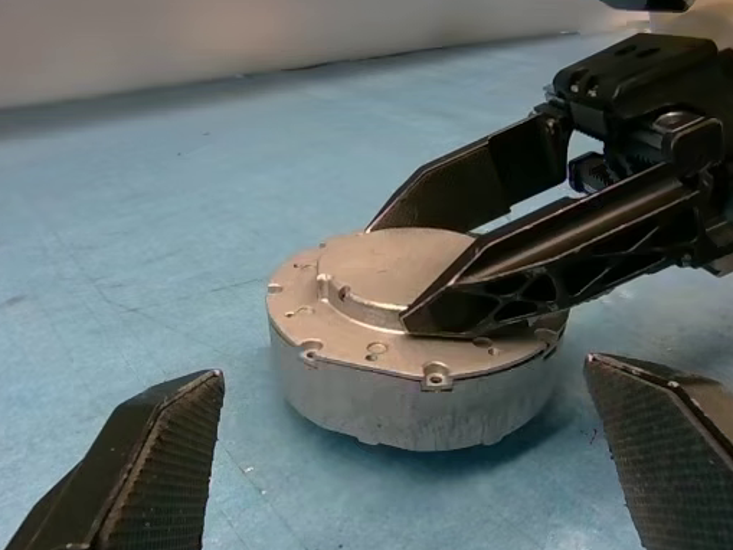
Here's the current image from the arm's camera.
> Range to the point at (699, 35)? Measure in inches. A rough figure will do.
Close to 6 in.
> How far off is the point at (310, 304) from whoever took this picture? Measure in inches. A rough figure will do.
The point at (310, 304) sits about 7 in away.
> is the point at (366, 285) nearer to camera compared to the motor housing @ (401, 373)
No.
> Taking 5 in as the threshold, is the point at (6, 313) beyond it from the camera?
Yes.
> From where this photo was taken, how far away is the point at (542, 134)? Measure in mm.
Depth: 193 mm.
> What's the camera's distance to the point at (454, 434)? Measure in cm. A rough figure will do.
Its depth is about 15 cm.
